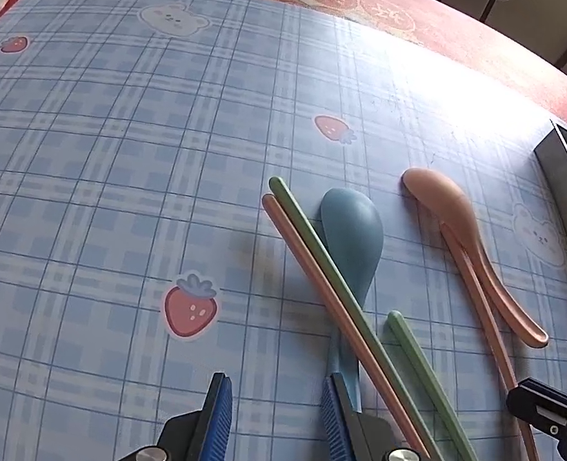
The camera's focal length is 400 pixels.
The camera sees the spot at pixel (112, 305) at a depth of 0.168 m.
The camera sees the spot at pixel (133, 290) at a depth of 0.174 m.
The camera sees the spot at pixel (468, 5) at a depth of 1.075 m.
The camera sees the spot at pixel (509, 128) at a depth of 0.354 m.
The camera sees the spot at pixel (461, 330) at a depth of 0.210 m.
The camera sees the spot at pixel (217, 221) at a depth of 0.205 m.
